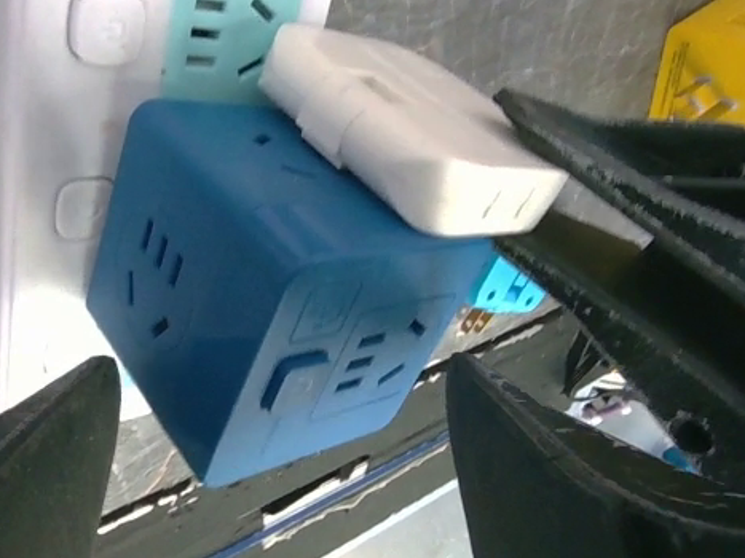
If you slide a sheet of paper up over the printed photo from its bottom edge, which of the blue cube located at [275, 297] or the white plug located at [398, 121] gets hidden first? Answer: the blue cube
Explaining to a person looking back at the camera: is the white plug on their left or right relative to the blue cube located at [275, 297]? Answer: left
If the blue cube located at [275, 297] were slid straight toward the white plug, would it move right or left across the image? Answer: right
